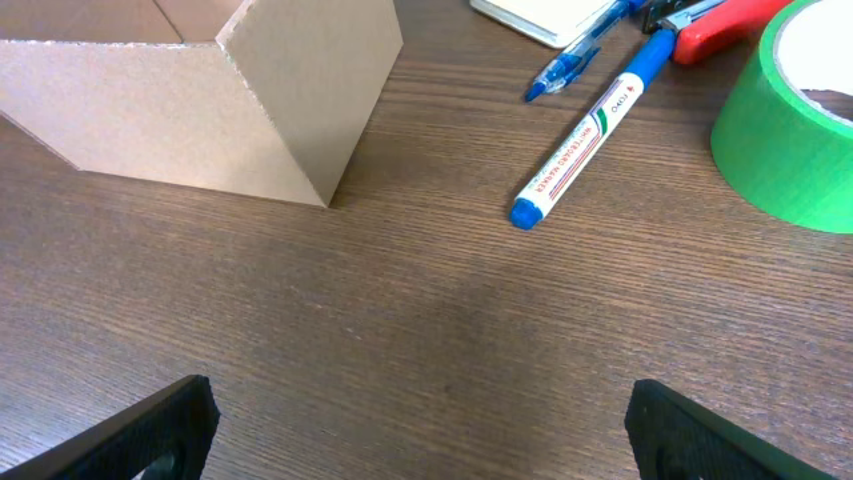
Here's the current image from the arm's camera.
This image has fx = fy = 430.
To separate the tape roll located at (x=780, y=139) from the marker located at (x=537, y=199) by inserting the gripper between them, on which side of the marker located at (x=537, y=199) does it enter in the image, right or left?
right
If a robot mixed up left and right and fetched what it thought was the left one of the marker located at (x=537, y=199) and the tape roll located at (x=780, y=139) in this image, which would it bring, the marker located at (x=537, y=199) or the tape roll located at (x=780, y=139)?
the tape roll
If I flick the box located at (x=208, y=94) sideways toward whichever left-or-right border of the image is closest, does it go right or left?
left
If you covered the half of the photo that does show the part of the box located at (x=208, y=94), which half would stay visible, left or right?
right
